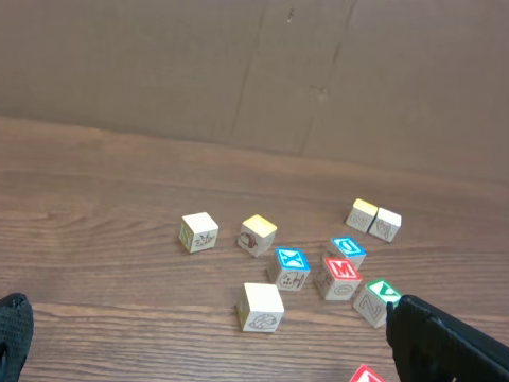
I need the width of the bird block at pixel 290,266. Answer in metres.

0.036

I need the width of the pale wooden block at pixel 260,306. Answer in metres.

0.042

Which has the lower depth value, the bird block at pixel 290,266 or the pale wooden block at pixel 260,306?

pale wooden block

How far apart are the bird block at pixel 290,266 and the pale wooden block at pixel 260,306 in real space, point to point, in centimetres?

6.5

